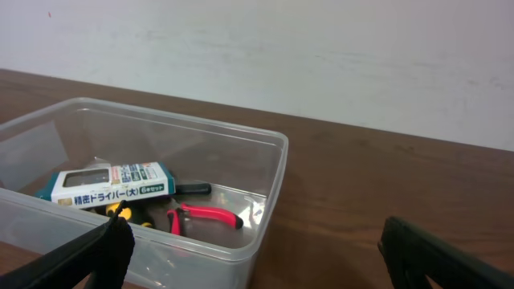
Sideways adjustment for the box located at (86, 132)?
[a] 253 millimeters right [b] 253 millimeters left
b
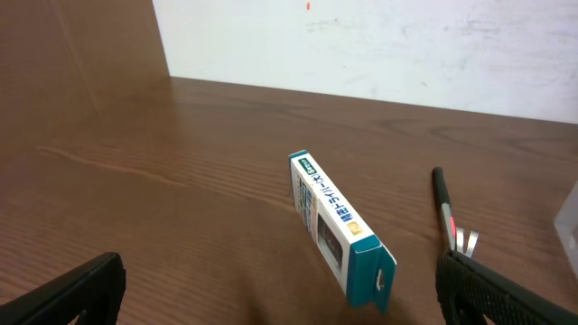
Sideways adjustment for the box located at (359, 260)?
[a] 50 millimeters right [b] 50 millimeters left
a
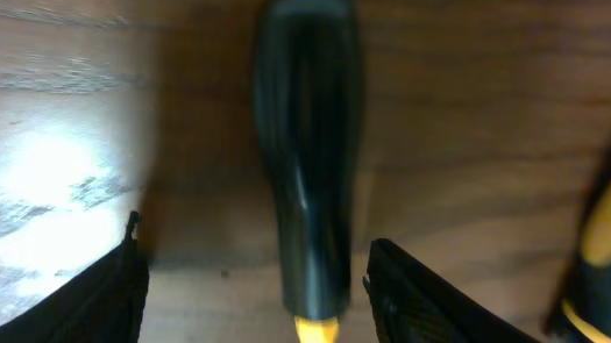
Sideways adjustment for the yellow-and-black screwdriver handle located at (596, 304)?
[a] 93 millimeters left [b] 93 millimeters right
b
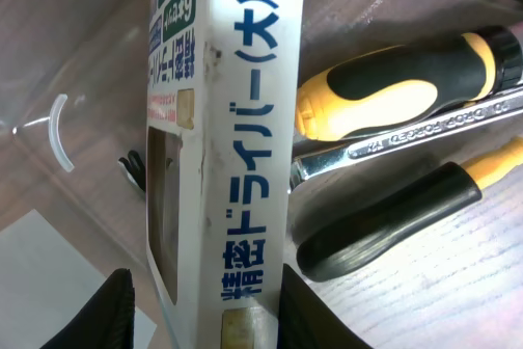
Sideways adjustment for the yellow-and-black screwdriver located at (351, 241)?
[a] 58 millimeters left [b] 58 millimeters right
b
